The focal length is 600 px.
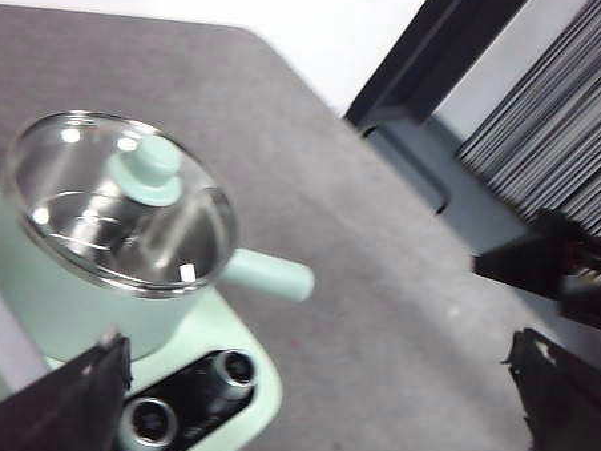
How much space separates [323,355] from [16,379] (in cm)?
36.3

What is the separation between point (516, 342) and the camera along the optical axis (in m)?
0.12

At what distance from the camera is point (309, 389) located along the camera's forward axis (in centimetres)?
58.7

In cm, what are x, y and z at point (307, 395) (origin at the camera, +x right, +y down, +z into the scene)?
(0.7, 16.1, 57.9)

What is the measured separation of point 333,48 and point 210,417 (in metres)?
1.13

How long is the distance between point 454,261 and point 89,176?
0.65 m

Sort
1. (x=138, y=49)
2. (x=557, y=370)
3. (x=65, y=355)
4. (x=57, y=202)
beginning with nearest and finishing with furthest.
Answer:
(x=557, y=370) → (x=57, y=202) → (x=65, y=355) → (x=138, y=49)

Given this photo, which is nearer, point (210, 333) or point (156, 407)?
point (156, 407)

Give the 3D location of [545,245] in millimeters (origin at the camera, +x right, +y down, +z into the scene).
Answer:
(144, 12, 352)

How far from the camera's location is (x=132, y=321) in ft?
1.28

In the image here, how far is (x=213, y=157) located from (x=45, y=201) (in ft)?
1.30

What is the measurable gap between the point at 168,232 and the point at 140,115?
1.214 feet

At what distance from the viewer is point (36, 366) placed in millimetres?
317

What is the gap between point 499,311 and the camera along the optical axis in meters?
0.89

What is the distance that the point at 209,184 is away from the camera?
1.506 ft

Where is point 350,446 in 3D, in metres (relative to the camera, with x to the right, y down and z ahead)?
(0.046, 0.204, 0.565)

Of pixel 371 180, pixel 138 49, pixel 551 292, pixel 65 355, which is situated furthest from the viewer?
pixel 371 180

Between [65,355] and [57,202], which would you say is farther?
[65,355]

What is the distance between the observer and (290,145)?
88.8 cm

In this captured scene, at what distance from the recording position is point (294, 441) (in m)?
0.54

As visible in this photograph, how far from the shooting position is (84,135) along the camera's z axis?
1.403 ft

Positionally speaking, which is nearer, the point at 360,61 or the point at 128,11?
the point at 128,11

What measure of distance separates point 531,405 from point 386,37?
156.3cm
